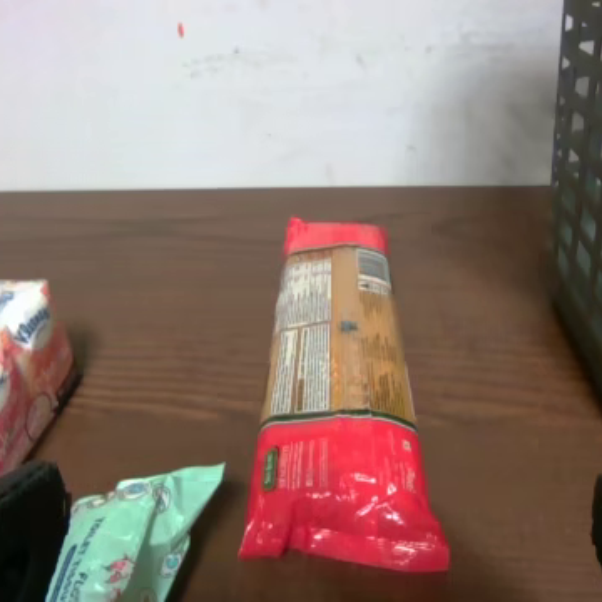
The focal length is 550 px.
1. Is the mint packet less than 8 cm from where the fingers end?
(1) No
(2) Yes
1
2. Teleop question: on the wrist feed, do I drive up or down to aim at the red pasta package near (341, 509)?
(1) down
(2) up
1
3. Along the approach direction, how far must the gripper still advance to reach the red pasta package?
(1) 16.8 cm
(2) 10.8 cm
2
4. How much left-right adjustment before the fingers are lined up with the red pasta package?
0.7 cm right
